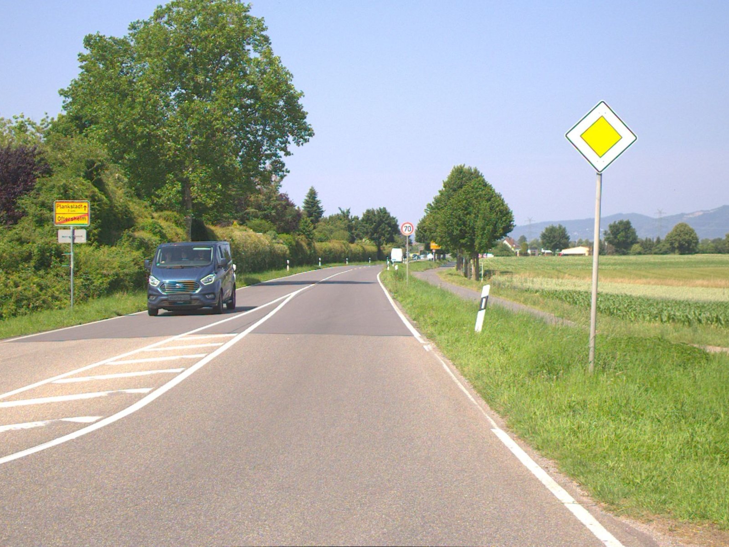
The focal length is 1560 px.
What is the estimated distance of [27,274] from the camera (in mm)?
46567

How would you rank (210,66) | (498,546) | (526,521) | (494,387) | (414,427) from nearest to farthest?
1. (498,546)
2. (526,521)
3. (414,427)
4. (494,387)
5. (210,66)

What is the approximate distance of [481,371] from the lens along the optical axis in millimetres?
19659

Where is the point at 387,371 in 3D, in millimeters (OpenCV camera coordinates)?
(296, 1268, 20305)

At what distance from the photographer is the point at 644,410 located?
43.6 ft

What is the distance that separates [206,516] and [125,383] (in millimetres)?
9401

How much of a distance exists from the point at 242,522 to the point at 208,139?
67.5 meters

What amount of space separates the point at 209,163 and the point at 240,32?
6.56 metres

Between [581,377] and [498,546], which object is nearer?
[498,546]

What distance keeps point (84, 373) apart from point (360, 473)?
396 inches

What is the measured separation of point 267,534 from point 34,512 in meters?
1.59

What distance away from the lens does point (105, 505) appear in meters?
9.31

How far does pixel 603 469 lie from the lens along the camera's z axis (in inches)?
426

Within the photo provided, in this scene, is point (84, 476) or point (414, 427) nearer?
point (84, 476)

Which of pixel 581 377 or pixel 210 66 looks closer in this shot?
pixel 581 377

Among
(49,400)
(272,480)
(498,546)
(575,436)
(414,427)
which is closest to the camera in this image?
(498,546)

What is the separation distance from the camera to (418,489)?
1019 cm

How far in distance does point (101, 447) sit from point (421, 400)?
16.3ft

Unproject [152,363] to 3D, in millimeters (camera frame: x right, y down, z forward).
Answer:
(-2940, 1234, 21653)

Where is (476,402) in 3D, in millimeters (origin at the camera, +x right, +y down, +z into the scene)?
(1155, 1326, 16181)

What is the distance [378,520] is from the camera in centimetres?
894

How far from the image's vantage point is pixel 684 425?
12.5 m

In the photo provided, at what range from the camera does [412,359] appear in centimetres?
2256
